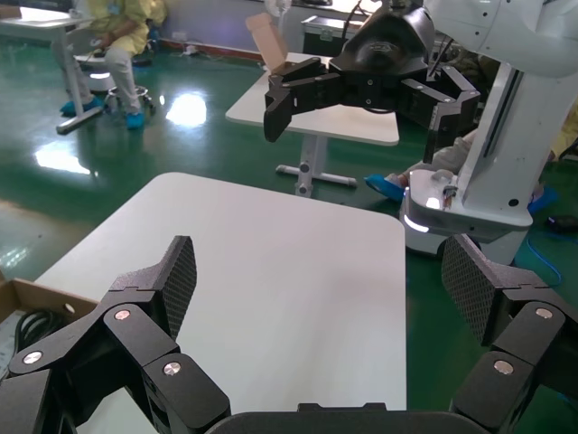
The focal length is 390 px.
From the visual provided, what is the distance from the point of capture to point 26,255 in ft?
5.783

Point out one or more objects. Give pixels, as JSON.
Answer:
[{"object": "cable", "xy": [33, 326]}]

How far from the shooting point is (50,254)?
1782 millimetres

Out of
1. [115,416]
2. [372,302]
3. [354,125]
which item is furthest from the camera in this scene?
[354,125]

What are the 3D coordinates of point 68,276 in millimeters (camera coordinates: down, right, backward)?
(98, -366, -649)

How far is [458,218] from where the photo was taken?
5.983 feet

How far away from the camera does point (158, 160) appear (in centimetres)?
262.9

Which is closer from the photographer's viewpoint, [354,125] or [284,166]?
[354,125]

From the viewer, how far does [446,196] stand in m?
1.917

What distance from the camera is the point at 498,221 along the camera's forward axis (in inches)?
69.08

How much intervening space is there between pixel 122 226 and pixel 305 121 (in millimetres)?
779

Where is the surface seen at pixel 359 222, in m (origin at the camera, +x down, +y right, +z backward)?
(0.013, 0.154, -0.857)

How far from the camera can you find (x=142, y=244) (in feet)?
2.408

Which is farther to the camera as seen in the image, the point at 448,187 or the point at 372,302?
the point at 448,187

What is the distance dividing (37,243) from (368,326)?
5.893 ft

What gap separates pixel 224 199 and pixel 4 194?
6.215 ft

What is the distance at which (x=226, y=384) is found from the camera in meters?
0.506

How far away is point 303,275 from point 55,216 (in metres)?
1.807
